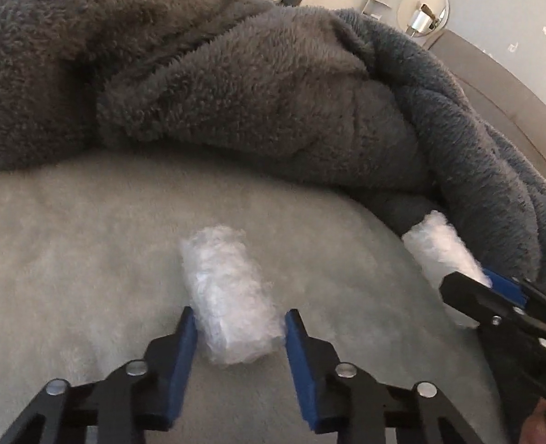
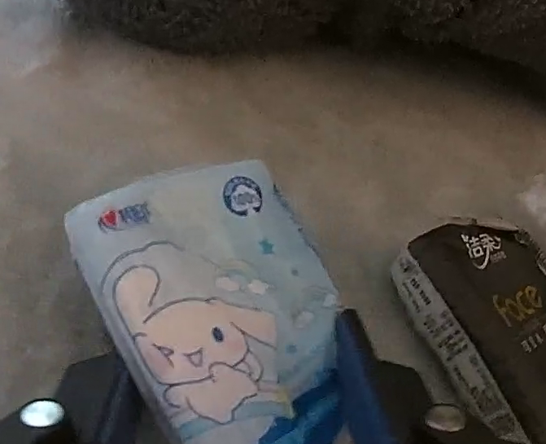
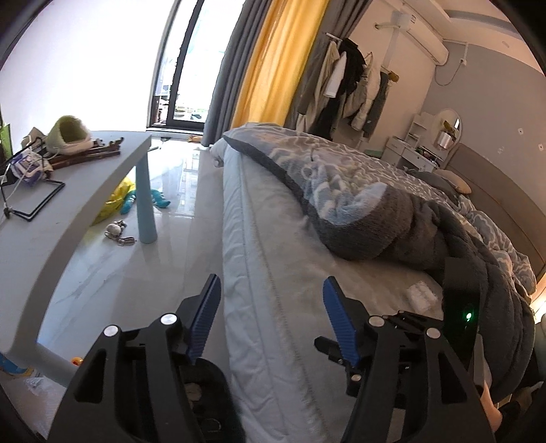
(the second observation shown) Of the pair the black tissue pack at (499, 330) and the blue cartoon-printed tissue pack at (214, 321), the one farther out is the black tissue pack.
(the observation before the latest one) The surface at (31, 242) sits 12 centimetres from the camera.
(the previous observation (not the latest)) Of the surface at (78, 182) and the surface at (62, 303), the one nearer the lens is the surface at (62, 303).
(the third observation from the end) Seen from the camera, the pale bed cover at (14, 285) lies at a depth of 8 centimetres.
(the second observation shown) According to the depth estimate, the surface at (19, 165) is 13 centimetres from the camera.
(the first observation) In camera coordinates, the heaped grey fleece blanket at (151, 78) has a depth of 11 centimetres.
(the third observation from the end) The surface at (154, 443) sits 7 centimetres from the camera.
